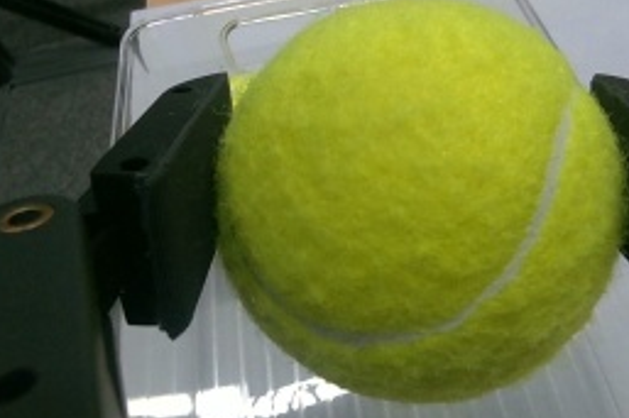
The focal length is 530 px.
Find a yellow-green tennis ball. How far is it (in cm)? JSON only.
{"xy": [422, 162], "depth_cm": 7.5}
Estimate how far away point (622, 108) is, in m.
0.10
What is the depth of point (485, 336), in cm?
7.7
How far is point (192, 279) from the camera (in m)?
0.09
